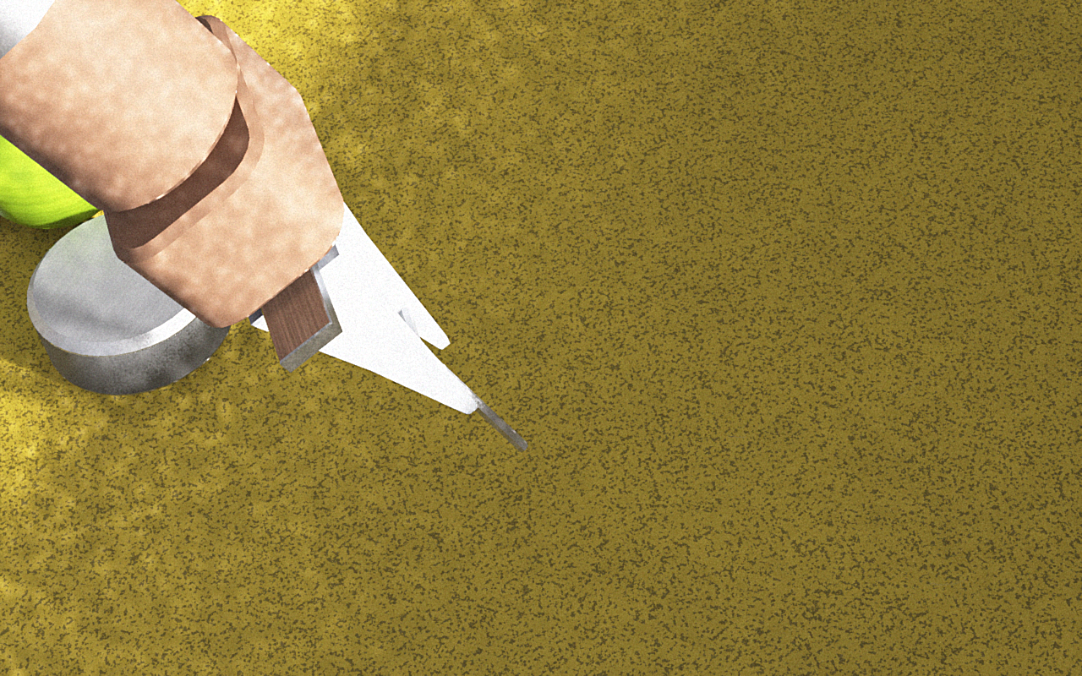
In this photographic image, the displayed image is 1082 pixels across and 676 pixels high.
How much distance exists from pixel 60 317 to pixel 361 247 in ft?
0.780

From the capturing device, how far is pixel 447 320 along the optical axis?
0.868 metres

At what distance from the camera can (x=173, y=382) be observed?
0.858 metres

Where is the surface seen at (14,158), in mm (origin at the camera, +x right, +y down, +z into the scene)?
(-231, -79, 882)

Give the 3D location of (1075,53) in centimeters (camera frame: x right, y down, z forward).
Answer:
(24.6, -13.1, 92.5)

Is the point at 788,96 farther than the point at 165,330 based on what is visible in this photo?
Yes

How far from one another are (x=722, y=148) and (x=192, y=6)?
296 millimetres

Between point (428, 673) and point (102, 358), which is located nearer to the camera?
point (428, 673)

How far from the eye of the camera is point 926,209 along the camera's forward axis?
2.870 ft

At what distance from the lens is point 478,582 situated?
77.9 cm

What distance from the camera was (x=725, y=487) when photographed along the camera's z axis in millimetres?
794

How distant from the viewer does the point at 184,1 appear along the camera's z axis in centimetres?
102.9

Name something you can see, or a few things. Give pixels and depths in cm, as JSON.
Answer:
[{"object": "can", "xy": [112, 319], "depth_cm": 84.4}]

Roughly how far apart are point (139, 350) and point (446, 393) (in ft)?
0.724

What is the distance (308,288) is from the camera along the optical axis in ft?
1.909

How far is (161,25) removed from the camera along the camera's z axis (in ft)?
1.799

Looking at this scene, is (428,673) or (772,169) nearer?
(428,673)

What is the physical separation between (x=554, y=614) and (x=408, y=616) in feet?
0.185
